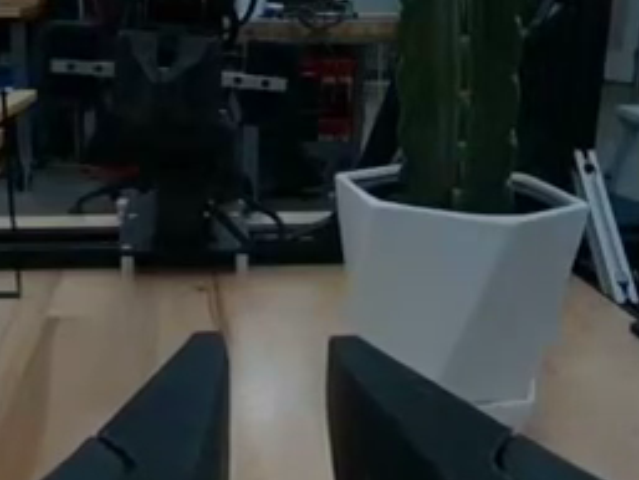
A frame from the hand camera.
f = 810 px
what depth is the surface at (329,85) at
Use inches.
about 157.3 inches
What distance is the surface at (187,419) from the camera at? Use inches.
about 3.0 inches
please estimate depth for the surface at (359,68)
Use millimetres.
about 3884 millimetres
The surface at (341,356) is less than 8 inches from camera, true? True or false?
true
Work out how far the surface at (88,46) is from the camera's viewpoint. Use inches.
about 22.6 inches
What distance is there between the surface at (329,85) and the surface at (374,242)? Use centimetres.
about 361.7 centimetres
